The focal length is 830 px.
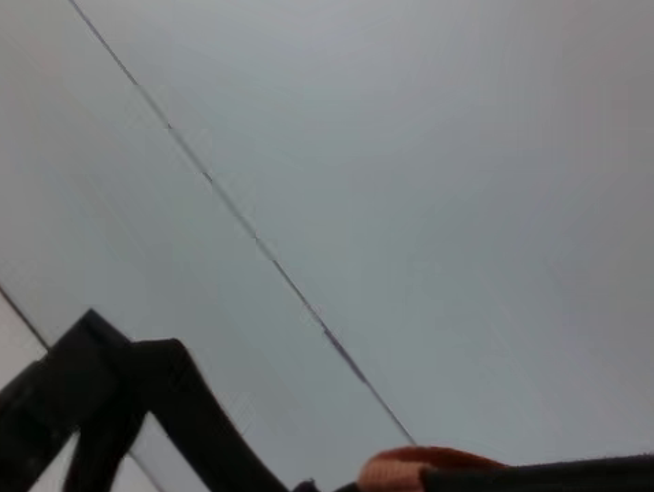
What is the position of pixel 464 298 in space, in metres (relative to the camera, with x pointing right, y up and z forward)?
(0.085, -0.032, 0.513)

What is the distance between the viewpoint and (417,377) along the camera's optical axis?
0.577m

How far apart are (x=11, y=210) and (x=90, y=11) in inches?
11.30

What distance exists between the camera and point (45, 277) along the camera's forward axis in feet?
2.704

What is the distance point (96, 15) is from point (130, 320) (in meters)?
0.301

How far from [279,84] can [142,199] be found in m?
0.201

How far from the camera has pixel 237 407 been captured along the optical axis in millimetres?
740

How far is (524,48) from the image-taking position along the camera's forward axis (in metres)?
0.403

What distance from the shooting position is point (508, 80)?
0.417 metres

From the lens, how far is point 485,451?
577 millimetres

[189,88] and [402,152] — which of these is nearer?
[402,152]

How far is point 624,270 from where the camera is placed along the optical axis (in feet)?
1.430

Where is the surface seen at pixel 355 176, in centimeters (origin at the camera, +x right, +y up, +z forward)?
(1.7, 4.3, 51.3)

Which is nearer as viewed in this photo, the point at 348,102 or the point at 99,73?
the point at 348,102

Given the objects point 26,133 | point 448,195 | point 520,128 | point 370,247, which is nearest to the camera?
point 520,128

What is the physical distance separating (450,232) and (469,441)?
0.173m

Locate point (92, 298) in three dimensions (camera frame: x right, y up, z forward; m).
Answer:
(-0.225, -0.050, 0.791)

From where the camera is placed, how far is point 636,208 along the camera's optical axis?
413mm

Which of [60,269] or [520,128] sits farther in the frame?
[60,269]

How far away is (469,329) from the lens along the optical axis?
525 mm

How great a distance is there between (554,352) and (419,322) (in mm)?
92

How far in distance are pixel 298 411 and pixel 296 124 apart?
27.1 cm

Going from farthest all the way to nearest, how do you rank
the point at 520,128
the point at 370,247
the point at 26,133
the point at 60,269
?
the point at 60,269
the point at 26,133
the point at 370,247
the point at 520,128
